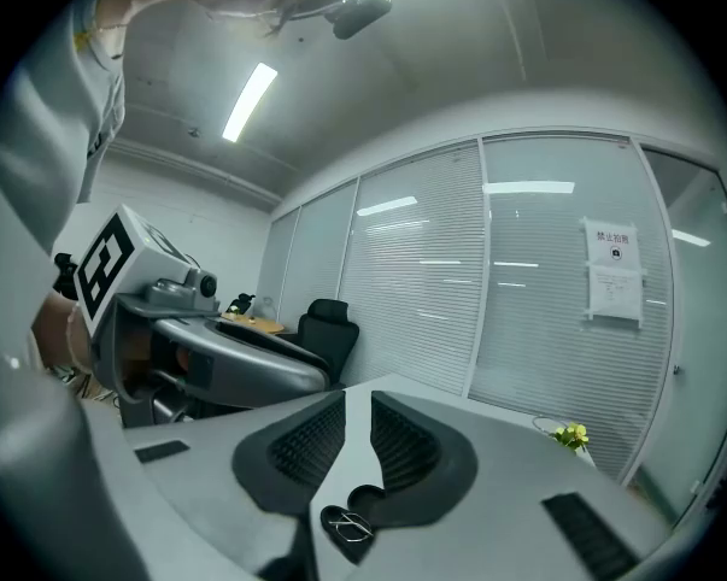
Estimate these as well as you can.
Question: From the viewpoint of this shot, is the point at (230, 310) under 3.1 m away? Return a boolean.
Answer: true

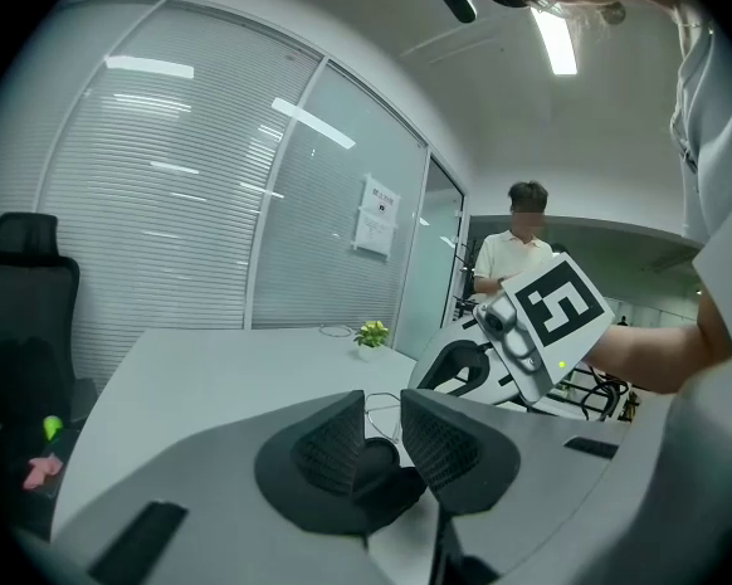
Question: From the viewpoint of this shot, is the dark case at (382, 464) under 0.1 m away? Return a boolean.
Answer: false

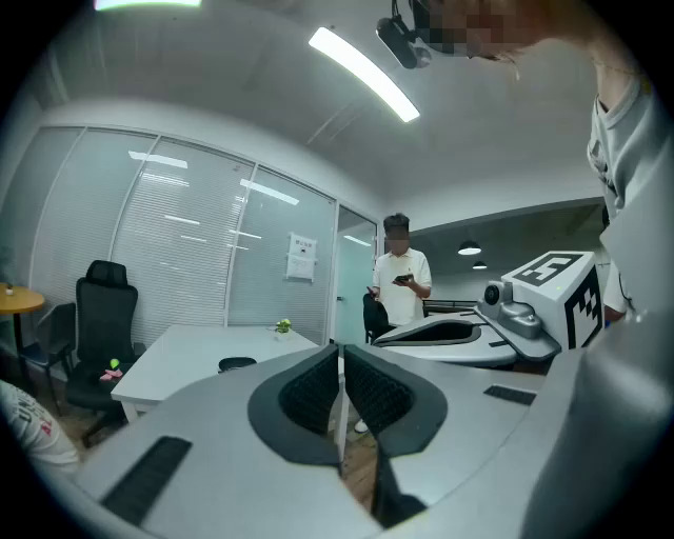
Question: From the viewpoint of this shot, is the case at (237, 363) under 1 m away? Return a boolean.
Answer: true

